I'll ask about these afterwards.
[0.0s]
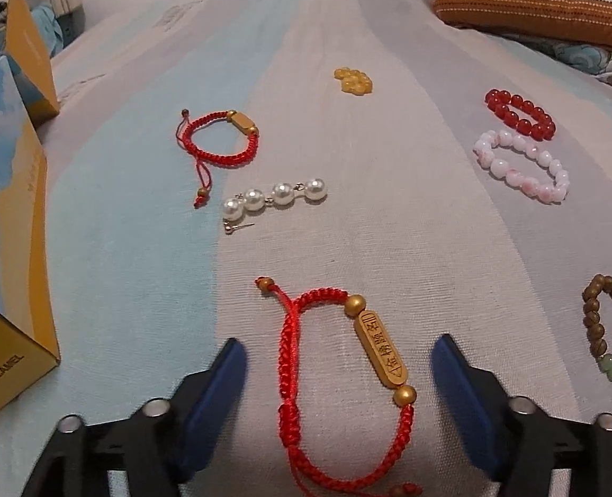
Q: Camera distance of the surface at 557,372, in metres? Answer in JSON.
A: {"answer_m": 0.098}
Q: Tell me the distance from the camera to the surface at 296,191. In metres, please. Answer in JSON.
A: {"answer_m": 0.170}
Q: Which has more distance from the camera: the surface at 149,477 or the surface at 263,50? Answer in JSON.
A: {"answer": "surface at 263,50"}
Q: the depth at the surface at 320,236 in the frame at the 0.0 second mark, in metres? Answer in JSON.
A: {"answer_m": 0.149}
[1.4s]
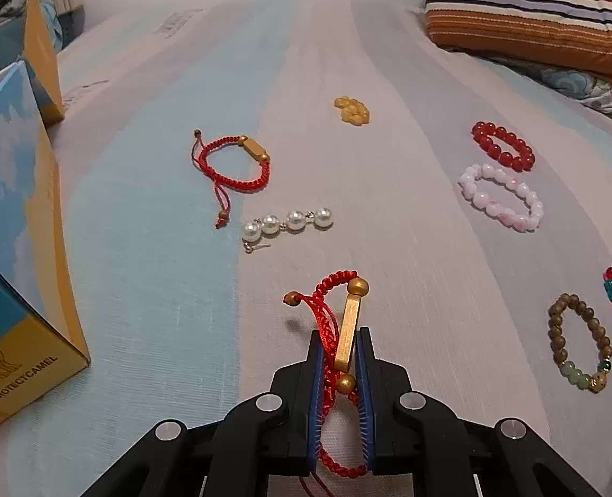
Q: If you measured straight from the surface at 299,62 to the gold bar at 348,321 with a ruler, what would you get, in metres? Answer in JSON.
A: {"answer_m": 0.460}
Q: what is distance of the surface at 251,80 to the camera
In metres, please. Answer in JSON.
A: {"answer_m": 0.378}
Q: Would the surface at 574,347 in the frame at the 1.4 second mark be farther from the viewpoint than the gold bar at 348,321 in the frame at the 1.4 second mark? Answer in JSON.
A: {"answer": true}
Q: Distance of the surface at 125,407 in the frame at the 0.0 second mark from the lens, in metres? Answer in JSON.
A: {"answer_m": 0.103}
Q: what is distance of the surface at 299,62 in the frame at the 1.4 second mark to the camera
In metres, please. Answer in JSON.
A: {"answer_m": 0.448}
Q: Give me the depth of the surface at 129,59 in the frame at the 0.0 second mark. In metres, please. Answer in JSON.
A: {"answer_m": 0.484}
